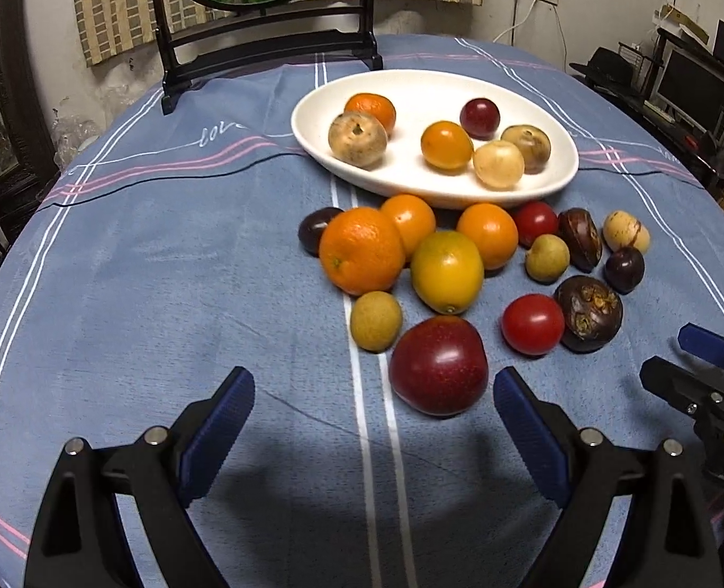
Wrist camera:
Prompt: What depth does the camera see the red tomato at (x=533, y=324) at? Roughly is fine. Answer in a sentence.
Response: The distance from the camera to the red tomato at (x=533, y=324) is 14 cm.

Prompt: Where along the depth axis is the brownish round fruit at (x=358, y=139), counting from the camera? Roughly is fine. Answer in a sentence.
Response: The scene depth at the brownish round fruit at (x=358, y=139) is 22 cm.

Prompt: For this image, determine the depth of the mandarin at (x=371, y=110). Roughly is fine. Answer in a sentence.
Response: Seen from the camera, the mandarin at (x=371, y=110) lies at a depth of 23 cm.

Prompt: Compare the depth of the small green fruit at (x=375, y=321) and the white oval plate at (x=425, y=86). Which is farther? Answer in a sentence.
Response: Of the pair the small green fruit at (x=375, y=321) and the white oval plate at (x=425, y=86), the one farther out is the white oval plate.

Prompt: Work out how far the red tomato at (x=533, y=324) is from the yellow-green citrus at (x=446, y=270). Roughly is fine. Answer in a sentence.
Response: The real-world distance between the red tomato at (x=533, y=324) and the yellow-green citrus at (x=446, y=270) is approximately 5 cm.

Prompt: At what distance from the camera does the dark red plum at (x=438, y=364) appear? Roughly is fine. Answer in a sentence.
Response: From the viewpoint of this photo, the dark red plum at (x=438, y=364) is 12 cm away.

Prompt: Range to the yellow-green citrus at (x=446, y=270)? Roughly is fine. Answer in a sentence.
Response: Looking through the camera, the yellow-green citrus at (x=446, y=270) is about 15 cm away.

